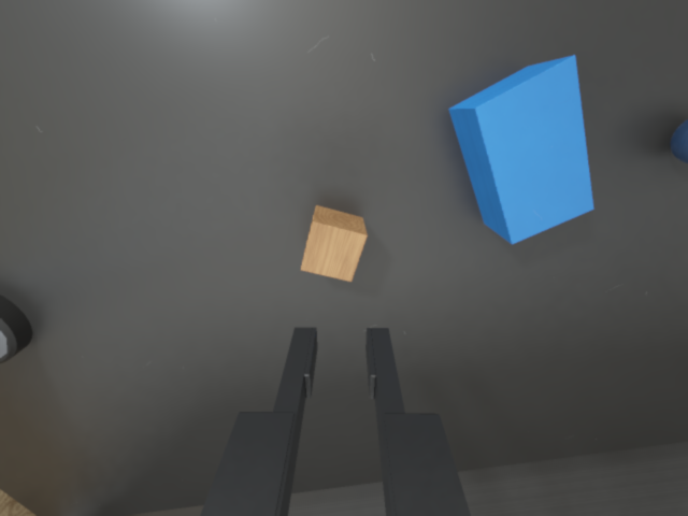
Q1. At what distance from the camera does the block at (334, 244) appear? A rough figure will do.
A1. 220 millimetres

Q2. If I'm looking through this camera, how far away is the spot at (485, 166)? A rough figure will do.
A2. 201 millimetres

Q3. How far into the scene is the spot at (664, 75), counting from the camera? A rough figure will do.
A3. 213 millimetres

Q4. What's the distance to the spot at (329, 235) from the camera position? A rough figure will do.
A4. 217 millimetres

